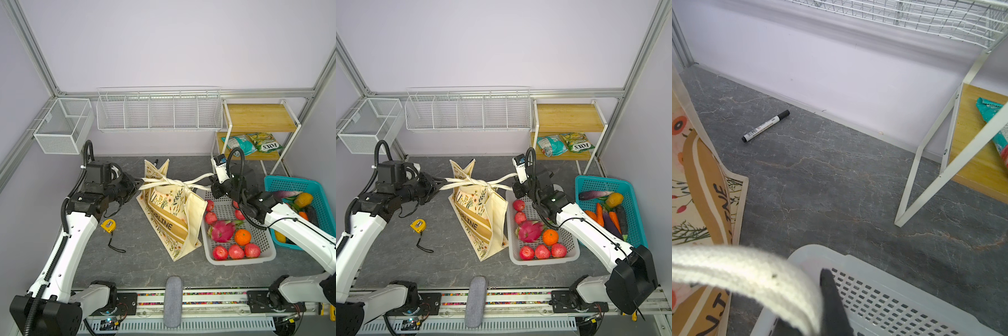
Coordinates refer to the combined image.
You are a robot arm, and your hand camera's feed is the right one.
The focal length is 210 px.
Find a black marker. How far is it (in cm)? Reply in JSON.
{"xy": [765, 126], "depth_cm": 50.5}
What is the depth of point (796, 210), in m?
0.39
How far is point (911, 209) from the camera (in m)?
0.33
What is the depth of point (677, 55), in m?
0.68
